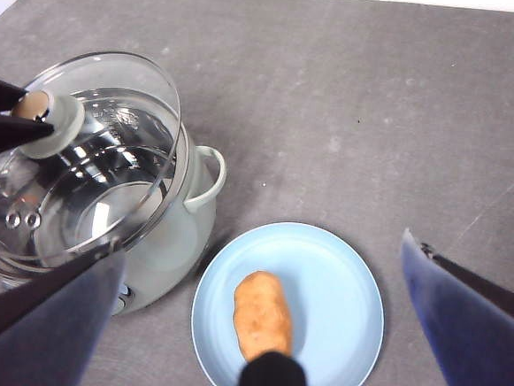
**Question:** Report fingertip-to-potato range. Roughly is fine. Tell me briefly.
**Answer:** Something like 11 inches.

